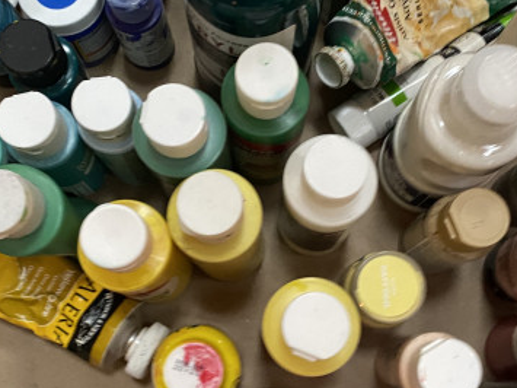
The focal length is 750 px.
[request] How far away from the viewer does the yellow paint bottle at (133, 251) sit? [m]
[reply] around 0.327 m
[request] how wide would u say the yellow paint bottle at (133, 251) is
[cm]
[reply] around 4.0 cm
